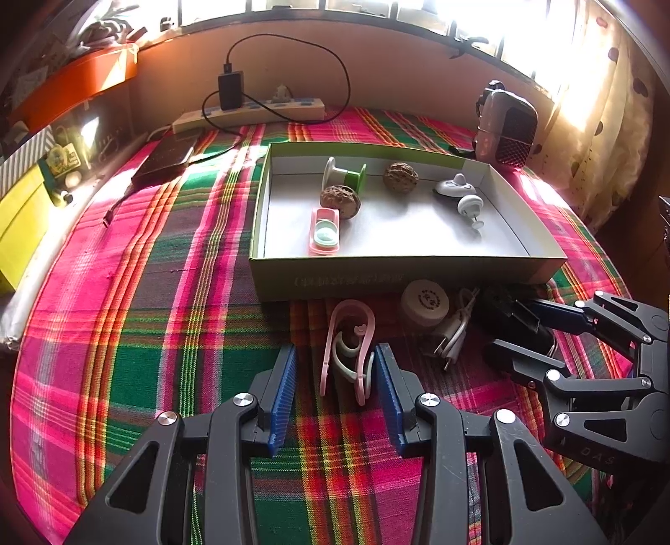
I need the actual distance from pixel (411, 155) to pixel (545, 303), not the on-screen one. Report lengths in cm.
18.1 cm
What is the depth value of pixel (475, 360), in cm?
13.2 cm
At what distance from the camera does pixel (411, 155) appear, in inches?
8.8 in
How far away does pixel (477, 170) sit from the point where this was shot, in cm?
24.0 cm
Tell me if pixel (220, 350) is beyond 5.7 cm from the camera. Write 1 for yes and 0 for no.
1
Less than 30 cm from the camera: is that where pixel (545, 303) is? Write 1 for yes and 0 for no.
1
